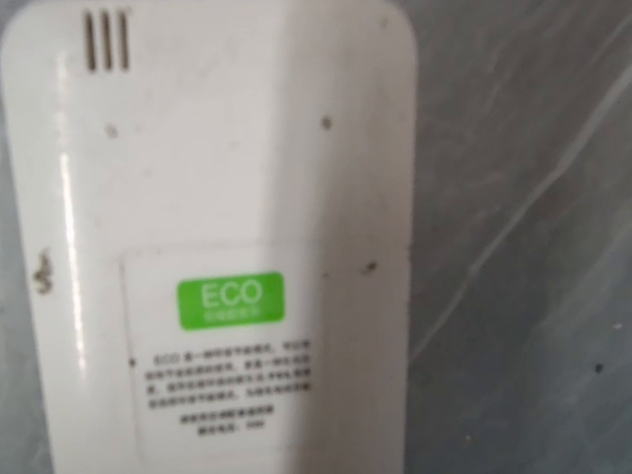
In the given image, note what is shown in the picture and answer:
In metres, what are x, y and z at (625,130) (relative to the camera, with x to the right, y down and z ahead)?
(0.061, -0.019, 0.103)

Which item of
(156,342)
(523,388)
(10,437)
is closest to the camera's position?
(156,342)

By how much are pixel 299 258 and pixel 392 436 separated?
0.031 m

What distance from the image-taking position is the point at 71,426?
55 mm

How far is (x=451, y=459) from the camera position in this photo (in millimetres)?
109

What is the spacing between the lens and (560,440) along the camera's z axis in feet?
0.383

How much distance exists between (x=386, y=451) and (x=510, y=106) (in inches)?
2.57

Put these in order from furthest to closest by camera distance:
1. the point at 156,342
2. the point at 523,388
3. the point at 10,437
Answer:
the point at 523,388 > the point at 10,437 > the point at 156,342

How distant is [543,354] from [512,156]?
44mm

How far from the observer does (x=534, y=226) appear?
10.2cm

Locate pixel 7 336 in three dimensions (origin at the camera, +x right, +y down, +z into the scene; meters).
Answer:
(-0.058, 0.017, 0.074)

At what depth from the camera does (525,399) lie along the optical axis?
4.37 inches

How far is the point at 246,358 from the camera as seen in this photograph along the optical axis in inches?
2.39

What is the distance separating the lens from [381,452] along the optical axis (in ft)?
0.227

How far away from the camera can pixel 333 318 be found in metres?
0.064

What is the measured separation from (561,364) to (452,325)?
30mm

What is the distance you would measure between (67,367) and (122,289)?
1.3 centimetres

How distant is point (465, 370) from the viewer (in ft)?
0.344

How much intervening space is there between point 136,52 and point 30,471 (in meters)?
0.080

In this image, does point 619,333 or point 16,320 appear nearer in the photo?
point 16,320

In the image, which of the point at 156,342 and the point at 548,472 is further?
the point at 548,472

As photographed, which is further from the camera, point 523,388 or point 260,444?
point 523,388

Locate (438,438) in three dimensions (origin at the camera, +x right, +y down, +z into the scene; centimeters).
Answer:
(2.7, 4.4, 10.6)
